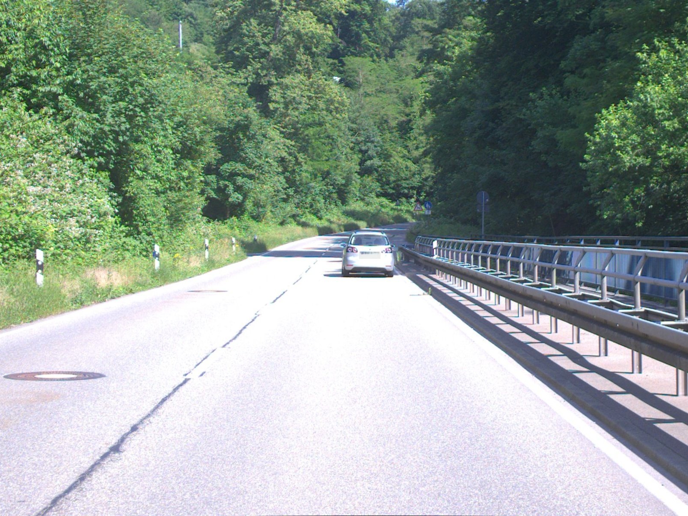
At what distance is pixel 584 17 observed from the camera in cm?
6182

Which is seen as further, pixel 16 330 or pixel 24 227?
pixel 24 227

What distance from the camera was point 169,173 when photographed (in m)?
51.7

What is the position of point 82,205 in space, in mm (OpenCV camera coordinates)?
(-6744, -1347, 38056)

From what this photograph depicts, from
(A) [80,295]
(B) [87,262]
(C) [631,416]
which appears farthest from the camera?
(B) [87,262]

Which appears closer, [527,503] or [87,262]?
[527,503]

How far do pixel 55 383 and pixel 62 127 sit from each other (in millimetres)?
24090

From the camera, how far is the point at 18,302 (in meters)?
24.0

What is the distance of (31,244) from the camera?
3203 cm

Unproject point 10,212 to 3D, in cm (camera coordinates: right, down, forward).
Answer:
(-658, -90, 2913)

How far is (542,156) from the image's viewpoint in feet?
240

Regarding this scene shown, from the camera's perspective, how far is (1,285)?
80.0ft

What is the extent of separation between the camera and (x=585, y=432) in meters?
11.3

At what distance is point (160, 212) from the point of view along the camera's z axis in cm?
4870

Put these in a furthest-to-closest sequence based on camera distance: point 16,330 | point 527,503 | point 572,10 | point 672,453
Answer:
point 572,10, point 16,330, point 672,453, point 527,503

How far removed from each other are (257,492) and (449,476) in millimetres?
1267

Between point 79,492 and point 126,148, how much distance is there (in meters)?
36.5

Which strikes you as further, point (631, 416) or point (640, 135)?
point (640, 135)

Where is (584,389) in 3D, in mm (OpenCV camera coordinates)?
(2268, 1230, 13852)

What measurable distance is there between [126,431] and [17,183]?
74.1ft

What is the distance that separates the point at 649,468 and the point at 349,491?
2.17 meters

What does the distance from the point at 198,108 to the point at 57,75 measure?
44.1ft

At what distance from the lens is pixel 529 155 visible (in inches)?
2884
